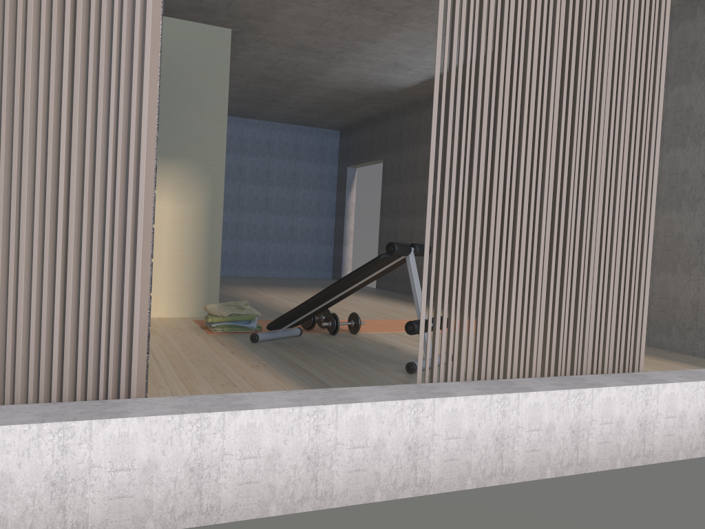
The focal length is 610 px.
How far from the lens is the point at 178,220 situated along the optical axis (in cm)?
521

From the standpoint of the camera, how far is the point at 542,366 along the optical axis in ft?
7.92

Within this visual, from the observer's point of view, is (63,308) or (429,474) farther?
(429,474)

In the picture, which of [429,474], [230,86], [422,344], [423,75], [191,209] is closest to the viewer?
[429,474]

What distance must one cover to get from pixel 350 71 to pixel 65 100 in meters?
6.03

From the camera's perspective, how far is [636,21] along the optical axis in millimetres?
2458

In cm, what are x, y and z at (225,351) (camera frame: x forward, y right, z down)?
(385, -80, 55)

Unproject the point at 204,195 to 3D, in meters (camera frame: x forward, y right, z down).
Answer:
(5.29, -1.28, -0.59)

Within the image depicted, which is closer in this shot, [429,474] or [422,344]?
[429,474]

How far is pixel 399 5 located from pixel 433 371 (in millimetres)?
3989

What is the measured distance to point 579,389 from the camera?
2.18m

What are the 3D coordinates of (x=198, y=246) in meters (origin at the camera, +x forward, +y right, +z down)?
(5.29, -1.33, -0.15)

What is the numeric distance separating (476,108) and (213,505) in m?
1.56

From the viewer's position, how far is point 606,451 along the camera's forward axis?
2.25 m

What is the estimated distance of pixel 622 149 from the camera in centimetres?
247

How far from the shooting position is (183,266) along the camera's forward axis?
5.25 metres

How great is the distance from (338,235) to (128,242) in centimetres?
956

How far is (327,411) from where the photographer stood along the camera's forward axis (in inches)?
70.3

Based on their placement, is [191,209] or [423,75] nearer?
[191,209]

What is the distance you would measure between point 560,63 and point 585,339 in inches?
42.7

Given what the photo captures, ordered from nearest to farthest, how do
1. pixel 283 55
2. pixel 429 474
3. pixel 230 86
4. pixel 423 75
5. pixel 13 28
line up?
pixel 13 28 < pixel 429 474 < pixel 283 55 < pixel 423 75 < pixel 230 86

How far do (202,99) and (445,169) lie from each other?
365 cm

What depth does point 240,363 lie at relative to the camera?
353 cm
